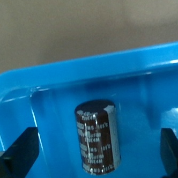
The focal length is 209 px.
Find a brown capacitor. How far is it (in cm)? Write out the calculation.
Position in the image: (97, 137)
Opposite edges: (93, 100), (103, 174)
Apparent size = √((103 − 93)² + (174 − 100)²) = 75 px
True size ≈ 5.2 cm
Depth = focal length × true size ÷ apparent size = 209 × 5.2 ÷ 75 = 14.5 cm
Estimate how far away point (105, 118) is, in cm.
14.1
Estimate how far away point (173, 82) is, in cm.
15.6
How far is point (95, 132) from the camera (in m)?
0.140
